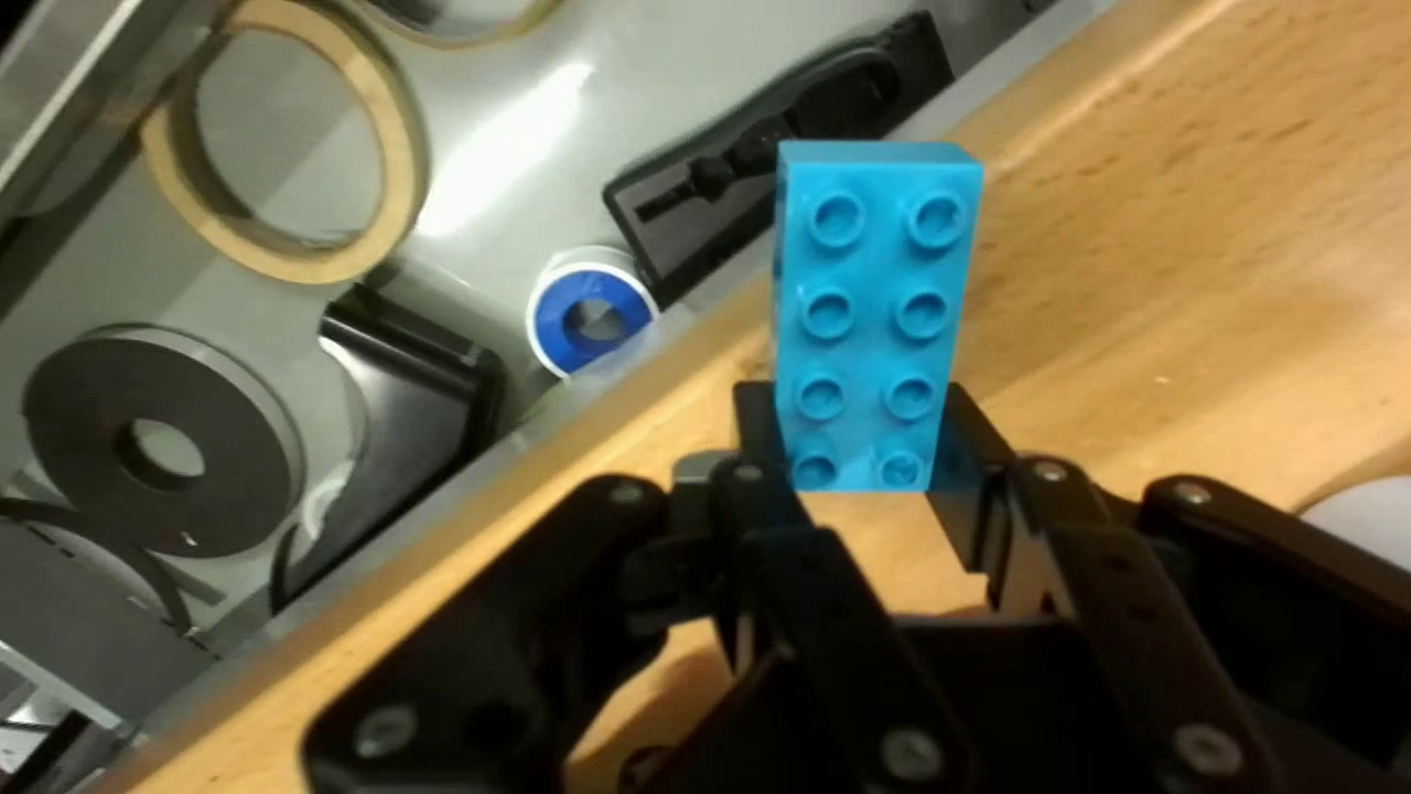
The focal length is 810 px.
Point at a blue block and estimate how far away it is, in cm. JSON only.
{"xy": [872, 308], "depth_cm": 14.5}
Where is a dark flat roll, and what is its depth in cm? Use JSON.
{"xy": [82, 430], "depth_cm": 38.1}
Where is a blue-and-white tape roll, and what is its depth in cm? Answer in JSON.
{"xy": [556, 322], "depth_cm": 31.3}
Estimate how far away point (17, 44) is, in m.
0.230
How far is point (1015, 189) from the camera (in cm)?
16.3
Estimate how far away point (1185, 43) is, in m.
0.150
